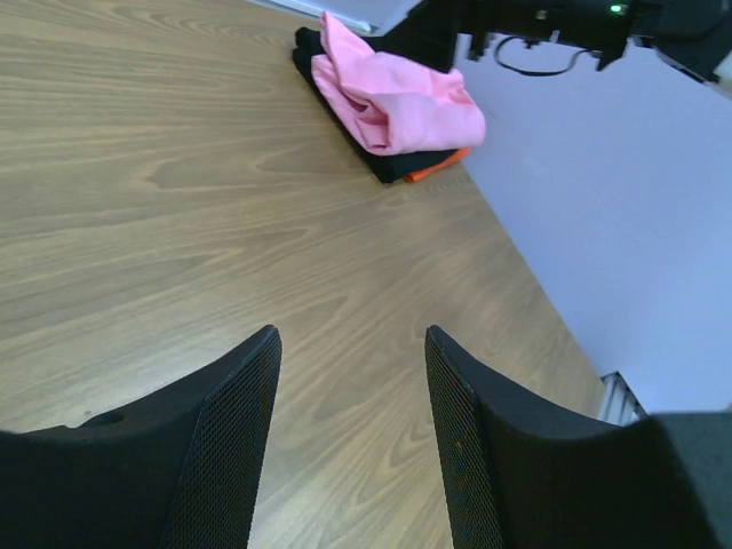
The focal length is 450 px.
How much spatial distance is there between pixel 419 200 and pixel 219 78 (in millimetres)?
284

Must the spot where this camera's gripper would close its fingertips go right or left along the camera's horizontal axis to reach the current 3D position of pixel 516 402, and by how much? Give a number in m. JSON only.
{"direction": "right", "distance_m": 0.033}

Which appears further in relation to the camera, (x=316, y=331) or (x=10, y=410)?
(x=316, y=331)

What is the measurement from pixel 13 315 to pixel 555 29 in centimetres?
42.6

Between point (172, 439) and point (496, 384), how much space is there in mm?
62

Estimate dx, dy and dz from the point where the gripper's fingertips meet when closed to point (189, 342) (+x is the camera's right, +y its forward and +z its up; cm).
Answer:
(-11.2, 14.3, -2.4)

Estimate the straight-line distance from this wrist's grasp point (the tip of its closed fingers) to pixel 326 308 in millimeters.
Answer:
243

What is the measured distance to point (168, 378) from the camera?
27.3cm

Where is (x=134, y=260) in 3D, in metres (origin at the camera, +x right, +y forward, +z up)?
(-0.155, 0.293, 0.014)

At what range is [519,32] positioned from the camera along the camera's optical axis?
372mm

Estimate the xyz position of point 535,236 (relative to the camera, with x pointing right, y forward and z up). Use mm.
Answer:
(280, 751, 75)

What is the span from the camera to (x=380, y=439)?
14.27 inches

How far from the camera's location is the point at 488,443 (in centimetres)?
7.2

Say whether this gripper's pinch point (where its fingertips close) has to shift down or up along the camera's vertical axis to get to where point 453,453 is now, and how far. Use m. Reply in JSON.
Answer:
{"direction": "down", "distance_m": 0.024}

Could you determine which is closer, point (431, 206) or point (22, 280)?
point (22, 280)

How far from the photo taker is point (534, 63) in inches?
27.38

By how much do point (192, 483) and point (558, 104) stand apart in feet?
2.487

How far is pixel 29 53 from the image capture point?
31.2cm

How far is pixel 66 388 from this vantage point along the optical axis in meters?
0.235

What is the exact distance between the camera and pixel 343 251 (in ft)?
1.451

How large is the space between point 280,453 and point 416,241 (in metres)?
0.317

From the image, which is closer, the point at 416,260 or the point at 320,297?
the point at 320,297

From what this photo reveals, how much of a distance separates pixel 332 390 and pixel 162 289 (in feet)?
0.480

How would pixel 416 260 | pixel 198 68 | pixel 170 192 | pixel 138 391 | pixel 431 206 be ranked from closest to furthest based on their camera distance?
pixel 138 391 < pixel 170 192 < pixel 198 68 < pixel 416 260 < pixel 431 206

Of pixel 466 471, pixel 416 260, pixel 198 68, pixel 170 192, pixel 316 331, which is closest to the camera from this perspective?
pixel 466 471

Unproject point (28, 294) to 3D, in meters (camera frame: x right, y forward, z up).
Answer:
(-0.187, 0.243, -0.007)

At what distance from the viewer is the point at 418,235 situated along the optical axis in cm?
55.4
